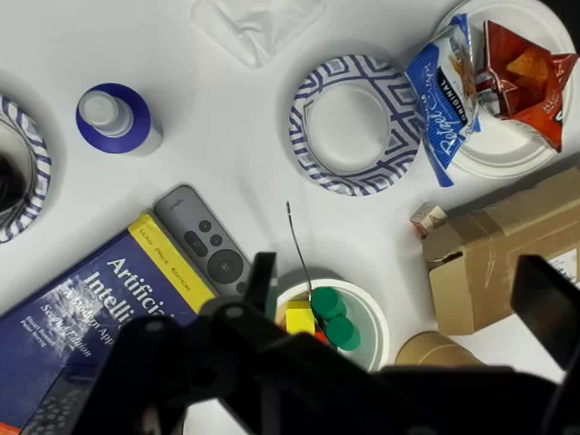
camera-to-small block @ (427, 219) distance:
51.3 centimeters
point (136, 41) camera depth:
45.1 centimeters
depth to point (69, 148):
45.1 centimeters
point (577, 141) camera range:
57.5 centimeters
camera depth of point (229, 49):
46.9 centimeters
